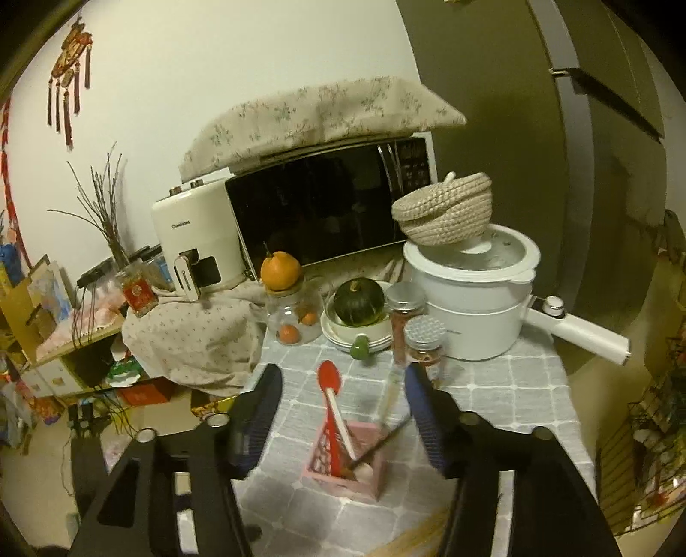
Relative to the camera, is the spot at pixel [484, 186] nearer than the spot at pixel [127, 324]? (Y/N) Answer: Y
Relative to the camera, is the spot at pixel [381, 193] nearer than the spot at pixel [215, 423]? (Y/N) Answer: N
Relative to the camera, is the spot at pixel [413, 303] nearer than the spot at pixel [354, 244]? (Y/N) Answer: Y
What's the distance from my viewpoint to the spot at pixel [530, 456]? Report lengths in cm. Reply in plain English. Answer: Close to 5.7 centimeters.
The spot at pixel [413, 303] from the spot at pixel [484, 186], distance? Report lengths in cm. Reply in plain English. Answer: Around 21.0 centimeters, point to point.
